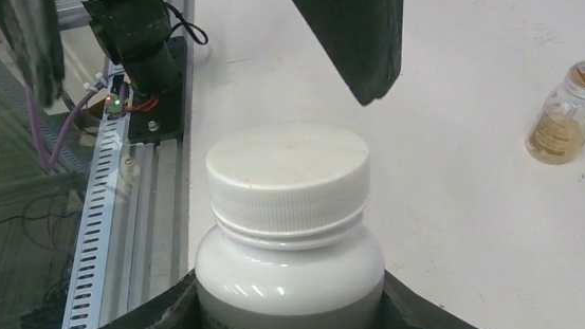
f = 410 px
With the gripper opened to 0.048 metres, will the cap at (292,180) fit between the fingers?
Yes
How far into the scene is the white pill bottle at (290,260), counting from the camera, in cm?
Approximately 9 centimetres
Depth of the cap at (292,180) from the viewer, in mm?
Approximately 85 millimetres
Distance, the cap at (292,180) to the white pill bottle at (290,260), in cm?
Approximately 2 centimetres
